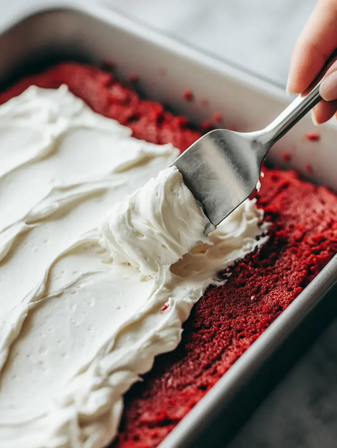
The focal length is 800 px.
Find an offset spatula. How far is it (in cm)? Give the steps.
Pixel: (234, 160)
Edge pixels: (194, 195), (320, 82)
Span in pixels = sqrt((320 - 194)**2 + (195 - 82)**2) = 169 px
True span ~ 11.0 cm
Distance from the camera = focal length * true span / span in pixels = 800 * 11.0 / 169 = 52.1 cm
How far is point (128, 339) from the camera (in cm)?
48.7
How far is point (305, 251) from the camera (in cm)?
55.0
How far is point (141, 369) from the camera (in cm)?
48.0
